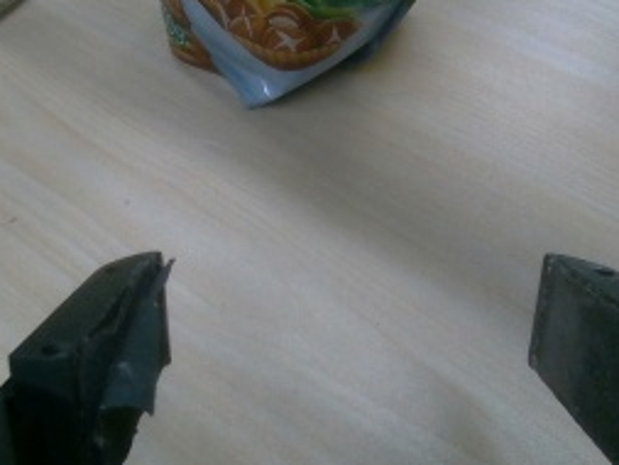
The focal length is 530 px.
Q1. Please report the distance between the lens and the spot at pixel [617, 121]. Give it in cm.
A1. About 17.6 cm from the camera.

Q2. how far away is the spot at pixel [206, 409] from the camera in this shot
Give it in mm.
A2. That's 127 mm.

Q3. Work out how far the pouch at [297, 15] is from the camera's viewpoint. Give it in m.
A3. Depth: 0.143 m.

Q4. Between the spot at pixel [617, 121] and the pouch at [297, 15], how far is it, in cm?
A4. Just about 11.1 cm.

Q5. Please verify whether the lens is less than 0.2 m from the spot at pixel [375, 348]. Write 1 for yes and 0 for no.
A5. 1

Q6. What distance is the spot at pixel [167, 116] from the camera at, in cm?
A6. 17.8 cm or so.

